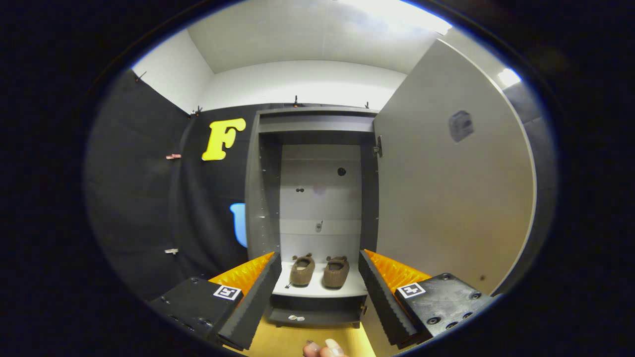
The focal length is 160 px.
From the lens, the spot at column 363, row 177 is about 612 mm away.
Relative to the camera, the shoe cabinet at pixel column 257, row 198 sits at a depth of 422 mm.
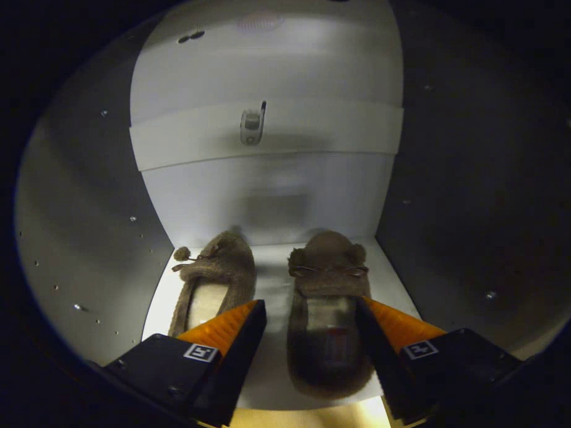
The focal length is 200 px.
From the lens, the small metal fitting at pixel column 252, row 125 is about 187 mm away.
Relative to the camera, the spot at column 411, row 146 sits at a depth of 165 mm.
